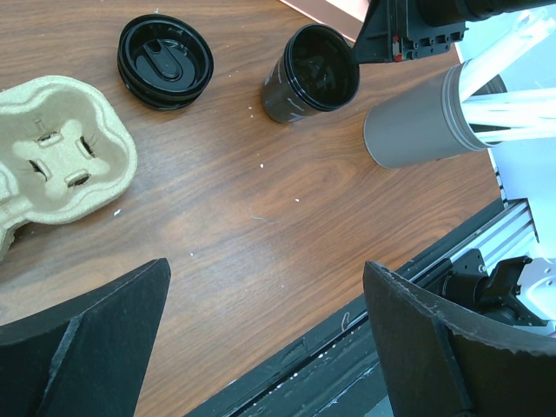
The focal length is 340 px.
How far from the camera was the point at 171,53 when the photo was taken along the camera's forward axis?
355 mm

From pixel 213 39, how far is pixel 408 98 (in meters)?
0.258

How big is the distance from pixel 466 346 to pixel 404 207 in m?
0.497

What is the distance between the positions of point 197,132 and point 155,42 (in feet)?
0.327

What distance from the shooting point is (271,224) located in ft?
1.398

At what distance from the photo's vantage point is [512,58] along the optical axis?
37.0 centimetres

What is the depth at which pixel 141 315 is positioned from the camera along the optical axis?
0.386 ft

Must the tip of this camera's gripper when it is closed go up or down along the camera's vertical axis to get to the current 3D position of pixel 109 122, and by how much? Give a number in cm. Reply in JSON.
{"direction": "up", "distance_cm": 9.9}

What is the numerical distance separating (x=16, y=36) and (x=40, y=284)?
235 millimetres

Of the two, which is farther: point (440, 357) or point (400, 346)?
point (400, 346)

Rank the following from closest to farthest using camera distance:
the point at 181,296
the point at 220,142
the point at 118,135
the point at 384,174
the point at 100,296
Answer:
the point at 100,296 < the point at 118,135 < the point at 181,296 < the point at 220,142 < the point at 384,174

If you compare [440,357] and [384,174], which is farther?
[384,174]

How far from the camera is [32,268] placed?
310 mm

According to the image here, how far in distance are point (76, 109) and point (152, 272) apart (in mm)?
237

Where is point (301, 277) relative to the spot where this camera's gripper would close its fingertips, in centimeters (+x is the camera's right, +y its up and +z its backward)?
(3.1, -6.2, -29.2)

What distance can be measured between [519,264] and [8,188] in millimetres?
556

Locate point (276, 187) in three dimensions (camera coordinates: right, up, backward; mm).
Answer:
(-9, 31, -433)

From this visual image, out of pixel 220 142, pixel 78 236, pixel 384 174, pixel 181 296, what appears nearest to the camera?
pixel 78 236

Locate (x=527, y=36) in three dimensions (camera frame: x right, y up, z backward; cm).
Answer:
(25.7, 18.4, -35.3)

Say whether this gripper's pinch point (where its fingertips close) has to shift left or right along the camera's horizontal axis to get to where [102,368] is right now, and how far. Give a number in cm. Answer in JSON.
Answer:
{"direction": "left", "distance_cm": 4.2}

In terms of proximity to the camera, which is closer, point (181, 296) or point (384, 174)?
point (181, 296)

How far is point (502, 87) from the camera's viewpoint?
0.421m

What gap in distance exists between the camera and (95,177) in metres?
0.306

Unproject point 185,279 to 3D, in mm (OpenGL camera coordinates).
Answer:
(-108, -75, -372)

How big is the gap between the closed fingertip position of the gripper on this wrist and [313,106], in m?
0.246

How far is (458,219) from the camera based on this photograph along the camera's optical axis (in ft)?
1.964

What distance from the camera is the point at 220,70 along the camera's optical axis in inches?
16.04
